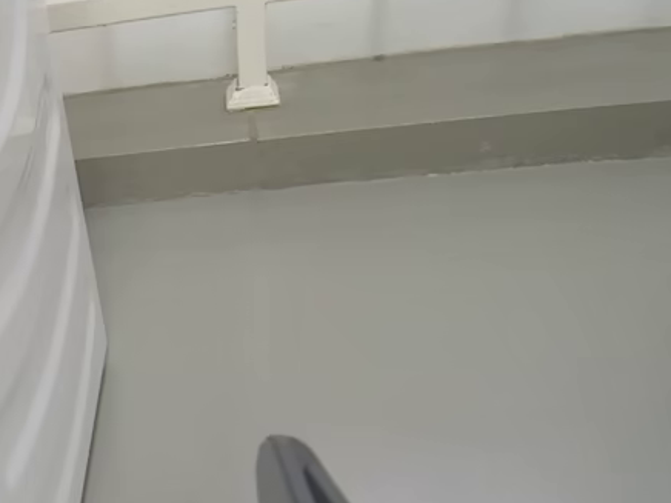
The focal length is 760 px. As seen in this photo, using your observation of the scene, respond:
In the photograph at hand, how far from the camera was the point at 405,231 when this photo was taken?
103.9 centimetres

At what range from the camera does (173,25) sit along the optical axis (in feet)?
3.889

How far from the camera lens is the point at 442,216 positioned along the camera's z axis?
107.0 cm

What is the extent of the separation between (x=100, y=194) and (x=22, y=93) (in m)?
0.570

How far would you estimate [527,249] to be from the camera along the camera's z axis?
0.992 metres

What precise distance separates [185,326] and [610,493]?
17.01 inches

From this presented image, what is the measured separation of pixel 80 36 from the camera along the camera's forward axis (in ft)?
3.813

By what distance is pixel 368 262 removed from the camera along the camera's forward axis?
975 mm

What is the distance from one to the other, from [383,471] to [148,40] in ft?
2.603

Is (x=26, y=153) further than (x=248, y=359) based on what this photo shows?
No

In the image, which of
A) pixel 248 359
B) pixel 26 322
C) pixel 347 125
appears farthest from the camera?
pixel 347 125

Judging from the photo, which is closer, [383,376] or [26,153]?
[26,153]

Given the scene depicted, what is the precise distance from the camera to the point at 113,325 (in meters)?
0.850

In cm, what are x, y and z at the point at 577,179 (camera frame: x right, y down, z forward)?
(29.3, -8.4, 114.2)

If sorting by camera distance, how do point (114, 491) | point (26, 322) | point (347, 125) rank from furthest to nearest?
point (347, 125) > point (114, 491) > point (26, 322)

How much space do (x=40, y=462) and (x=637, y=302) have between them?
0.651 meters

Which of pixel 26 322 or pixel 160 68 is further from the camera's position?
pixel 160 68

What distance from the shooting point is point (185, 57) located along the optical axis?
1.213 meters

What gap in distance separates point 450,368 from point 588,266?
240mm

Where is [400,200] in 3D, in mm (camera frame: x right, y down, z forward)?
(77, -63, 1101)

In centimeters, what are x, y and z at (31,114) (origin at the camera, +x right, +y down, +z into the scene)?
(-21.7, -10.5, 54.3)

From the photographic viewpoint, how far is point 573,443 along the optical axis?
2.339ft

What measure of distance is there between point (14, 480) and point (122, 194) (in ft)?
2.357
